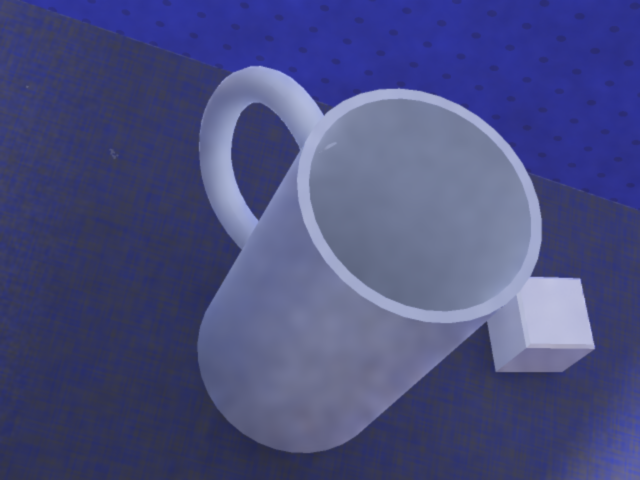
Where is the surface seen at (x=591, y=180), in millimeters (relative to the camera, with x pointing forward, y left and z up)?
(1049, -238, 52)

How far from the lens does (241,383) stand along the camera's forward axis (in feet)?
1.16

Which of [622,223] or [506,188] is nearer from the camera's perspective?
[506,188]

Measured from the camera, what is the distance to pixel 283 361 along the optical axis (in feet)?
1.07

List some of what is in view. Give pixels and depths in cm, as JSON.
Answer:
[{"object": "mug", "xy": [390, 226], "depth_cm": 36.5}]

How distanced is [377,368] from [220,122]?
89mm

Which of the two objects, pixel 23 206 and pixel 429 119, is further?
pixel 23 206

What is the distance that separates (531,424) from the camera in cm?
40.8

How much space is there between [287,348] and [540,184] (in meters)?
0.17

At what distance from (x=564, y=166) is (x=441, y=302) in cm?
71.0

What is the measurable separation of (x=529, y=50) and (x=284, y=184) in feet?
2.13

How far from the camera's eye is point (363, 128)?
320 millimetres

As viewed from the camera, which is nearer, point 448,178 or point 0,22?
point 448,178

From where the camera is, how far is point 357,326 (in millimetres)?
292

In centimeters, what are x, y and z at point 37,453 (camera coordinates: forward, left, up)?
(35.3, 8.3, -6.3)

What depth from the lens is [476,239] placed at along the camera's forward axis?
0.33 metres

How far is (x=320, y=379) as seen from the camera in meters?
0.32

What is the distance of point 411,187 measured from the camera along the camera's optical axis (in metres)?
0.34
